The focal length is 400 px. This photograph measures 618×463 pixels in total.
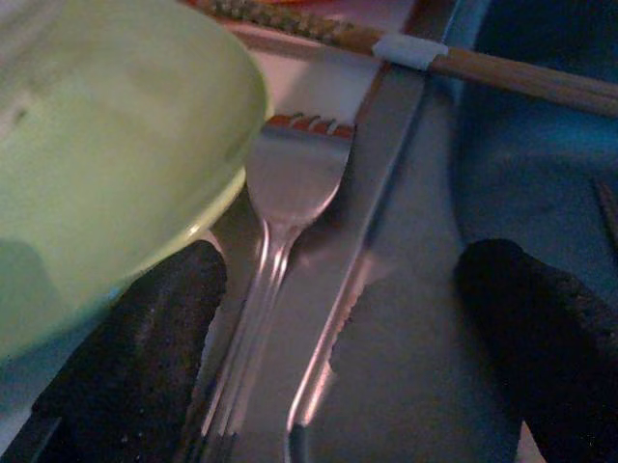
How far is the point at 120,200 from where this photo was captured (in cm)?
12.9

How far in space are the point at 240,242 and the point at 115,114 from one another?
8.5cm

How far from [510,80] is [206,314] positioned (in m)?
0.13

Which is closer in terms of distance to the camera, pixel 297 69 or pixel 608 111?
pixel 608 111

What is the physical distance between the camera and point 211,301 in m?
0.10

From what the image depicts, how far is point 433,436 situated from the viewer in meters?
0.08

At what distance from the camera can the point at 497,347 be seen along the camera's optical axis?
0.09m

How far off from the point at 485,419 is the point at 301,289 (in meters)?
0.05

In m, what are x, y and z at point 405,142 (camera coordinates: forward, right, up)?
(0.136, 0.033, 0.033)

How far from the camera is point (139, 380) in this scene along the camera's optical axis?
0.06 metres

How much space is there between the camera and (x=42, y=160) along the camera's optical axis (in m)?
0.14

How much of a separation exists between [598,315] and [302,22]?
162 mm

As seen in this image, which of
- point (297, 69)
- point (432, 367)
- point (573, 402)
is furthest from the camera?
point (297, 69)

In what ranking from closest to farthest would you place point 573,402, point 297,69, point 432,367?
1. point 573,402
2. point 432,367
3. point 297,69

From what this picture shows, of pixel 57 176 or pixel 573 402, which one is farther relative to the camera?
pixel 57 176

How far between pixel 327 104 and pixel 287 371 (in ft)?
0.34

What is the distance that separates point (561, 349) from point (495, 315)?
0.02 meters

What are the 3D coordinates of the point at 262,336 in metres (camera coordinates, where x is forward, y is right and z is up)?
(0.097, -0.012, -0.024)

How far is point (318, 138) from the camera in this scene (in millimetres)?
121

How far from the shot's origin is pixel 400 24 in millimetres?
183

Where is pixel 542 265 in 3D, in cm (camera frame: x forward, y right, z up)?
(8.0, 4.8, -0.6)

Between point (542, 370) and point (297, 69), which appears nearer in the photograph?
point (542, 370)

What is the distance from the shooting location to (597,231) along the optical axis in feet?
1.02
